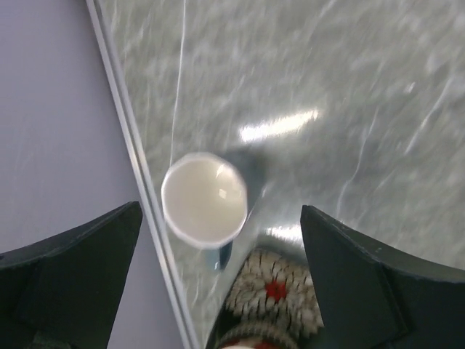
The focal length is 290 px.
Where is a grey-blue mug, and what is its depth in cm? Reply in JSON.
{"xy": [205, 200], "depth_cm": 29.3}
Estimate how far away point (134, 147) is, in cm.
39.6
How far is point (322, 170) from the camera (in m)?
0.329
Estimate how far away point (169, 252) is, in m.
0.404
